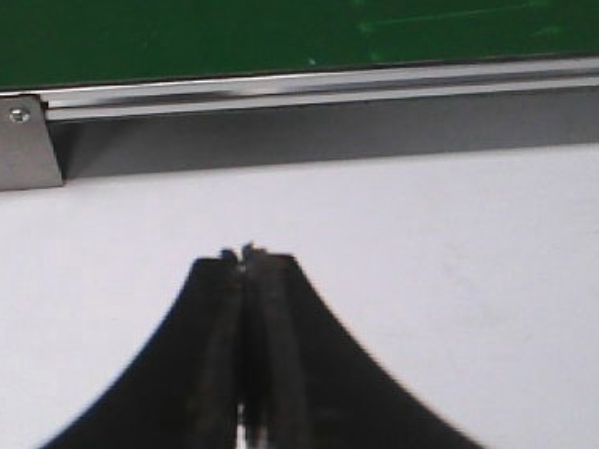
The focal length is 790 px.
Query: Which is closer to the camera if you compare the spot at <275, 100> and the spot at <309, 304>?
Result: The nearer one is the spot at <309, 304>.
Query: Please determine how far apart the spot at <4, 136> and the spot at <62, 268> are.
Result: I get 0.062 meters.
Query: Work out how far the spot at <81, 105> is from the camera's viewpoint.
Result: Maybe 0.300 meters.
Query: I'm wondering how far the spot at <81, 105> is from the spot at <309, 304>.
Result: ~0.221 meters
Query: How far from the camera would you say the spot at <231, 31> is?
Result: Roughly 0.309 meters.
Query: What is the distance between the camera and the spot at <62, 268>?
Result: Depth: 0.332 meters.
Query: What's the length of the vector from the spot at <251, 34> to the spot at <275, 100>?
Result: Around 0.028 meters, point to point.
